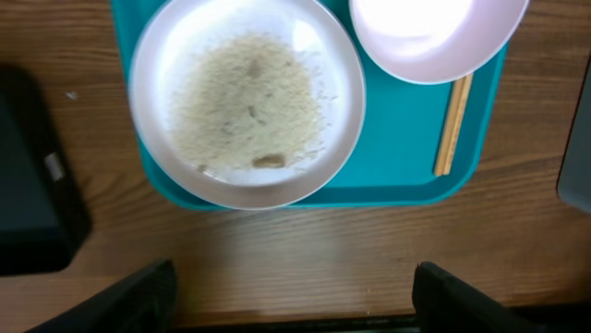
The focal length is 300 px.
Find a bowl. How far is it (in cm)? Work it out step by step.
Position in the image: (194, 26)
Opposite edges: (130, 104), (365, 104)
Size in the image = 365 - 130 = 235 px
Physical size ≈ 18.8 cm
Distance from the camera = focal length · physical size / size in the image = 300 · 18.8 / 235 = 24.0 cm
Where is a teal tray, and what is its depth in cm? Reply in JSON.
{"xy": [397, 148], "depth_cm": 28.2}
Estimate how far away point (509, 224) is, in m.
0.32
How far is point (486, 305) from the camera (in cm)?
6.5
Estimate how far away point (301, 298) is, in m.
0.35
